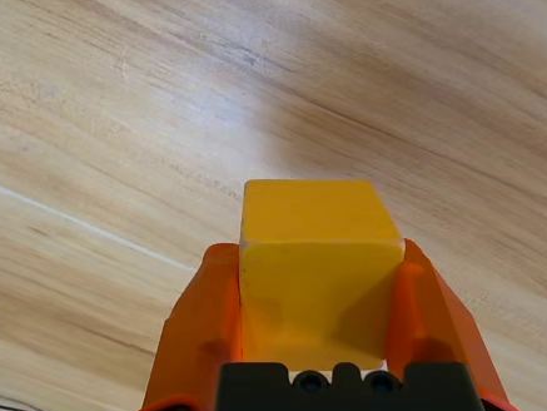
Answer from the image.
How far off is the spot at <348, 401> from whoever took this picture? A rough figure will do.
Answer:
About 7 centimetres
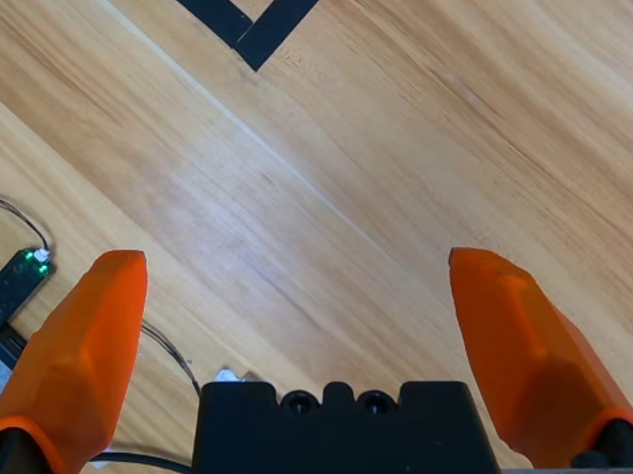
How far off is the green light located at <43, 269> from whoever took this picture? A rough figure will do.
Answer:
About 32 centimetres
